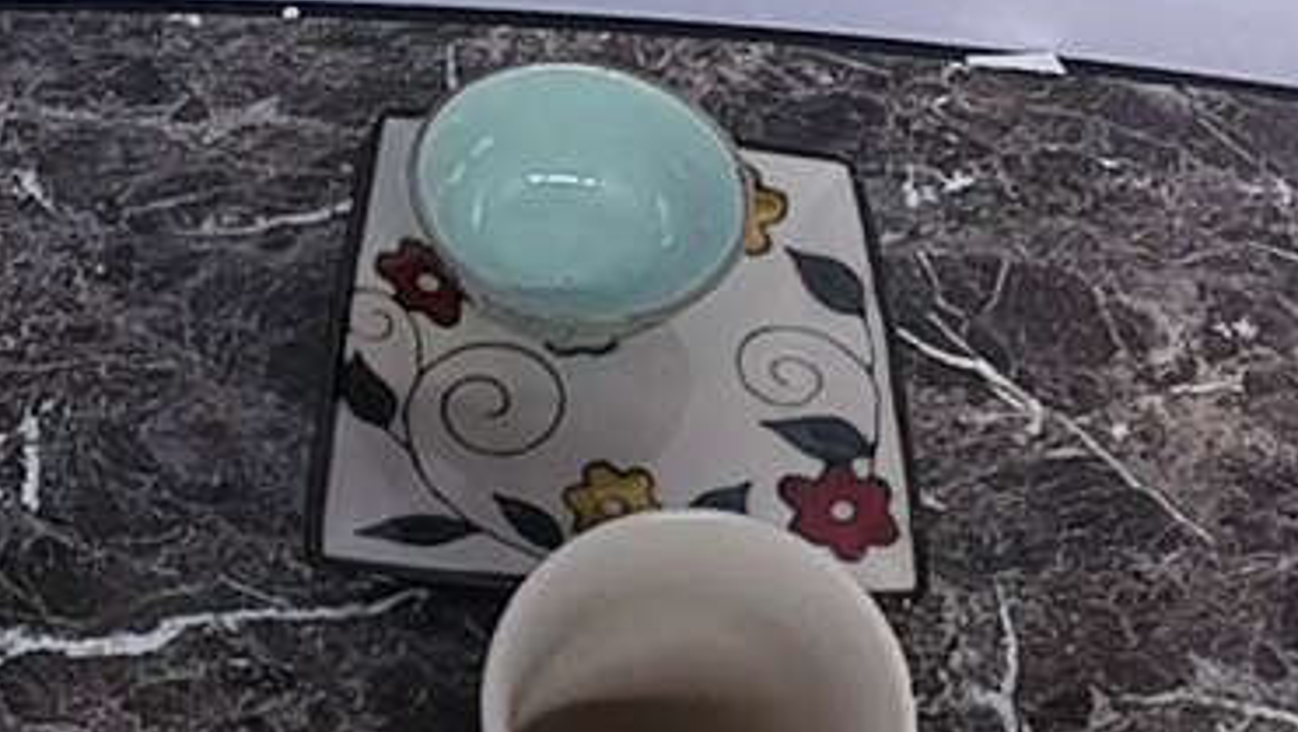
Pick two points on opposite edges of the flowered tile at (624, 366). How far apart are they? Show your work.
True size ≈ 20.6 cm
Edges: (340, 342), (898, 390)
Size in the image = sqrt((898 - 340)^2 + (390 - 342)^2) = 560 px
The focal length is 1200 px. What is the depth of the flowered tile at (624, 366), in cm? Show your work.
Distance = focal length * true size / size in the image = 1200 * 20.6 / 560 = 44.1 cm
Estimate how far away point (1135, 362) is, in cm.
47.0
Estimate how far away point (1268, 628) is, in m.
0.387
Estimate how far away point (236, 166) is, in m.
0.503
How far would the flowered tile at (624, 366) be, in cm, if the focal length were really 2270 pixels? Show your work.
Distance = focal length * true size / size in the image = 2270 * 20.6 / 560 = 83.5 cm
